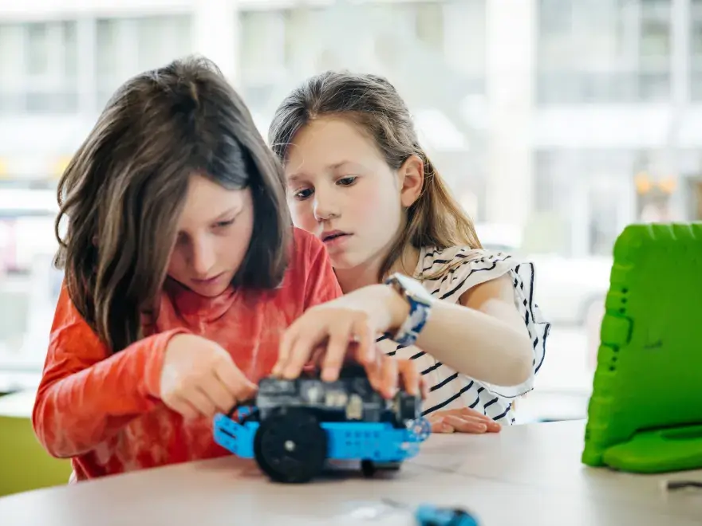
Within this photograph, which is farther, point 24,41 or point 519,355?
point 24,41

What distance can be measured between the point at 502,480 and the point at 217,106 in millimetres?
517

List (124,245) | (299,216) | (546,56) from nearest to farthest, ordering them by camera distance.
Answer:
(124,245) → (299,216) → (546,56)

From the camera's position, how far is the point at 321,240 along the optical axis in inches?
49.9

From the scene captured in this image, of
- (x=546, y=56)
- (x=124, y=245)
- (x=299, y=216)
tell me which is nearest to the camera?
(x=124, y=245)

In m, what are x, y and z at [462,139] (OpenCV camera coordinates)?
(0.41, -0.45, 3.24)

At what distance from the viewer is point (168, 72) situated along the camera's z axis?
1019mm

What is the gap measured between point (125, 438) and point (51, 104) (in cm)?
270

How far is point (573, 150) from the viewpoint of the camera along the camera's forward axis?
10.5 ft

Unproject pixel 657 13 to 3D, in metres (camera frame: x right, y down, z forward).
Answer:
(1.11, -0.91, 3.19)

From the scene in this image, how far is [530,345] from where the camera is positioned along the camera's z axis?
1.17m

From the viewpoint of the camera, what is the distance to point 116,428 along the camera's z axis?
0.95 meters

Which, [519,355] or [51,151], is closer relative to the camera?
[519,355]

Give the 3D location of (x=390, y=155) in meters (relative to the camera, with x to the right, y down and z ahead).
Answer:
(0.06, -0.16, 1.34)

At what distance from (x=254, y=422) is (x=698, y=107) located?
9.29 feet

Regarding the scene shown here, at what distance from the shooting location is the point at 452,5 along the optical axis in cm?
316

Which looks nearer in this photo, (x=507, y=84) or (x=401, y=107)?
(x=401, y=107)

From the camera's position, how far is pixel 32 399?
2.57 meters

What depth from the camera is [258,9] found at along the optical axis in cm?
337

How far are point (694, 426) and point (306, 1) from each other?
8.61 ft

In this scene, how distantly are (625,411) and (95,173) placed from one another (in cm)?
65

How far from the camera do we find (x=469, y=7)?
316cm

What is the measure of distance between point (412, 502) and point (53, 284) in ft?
8.67
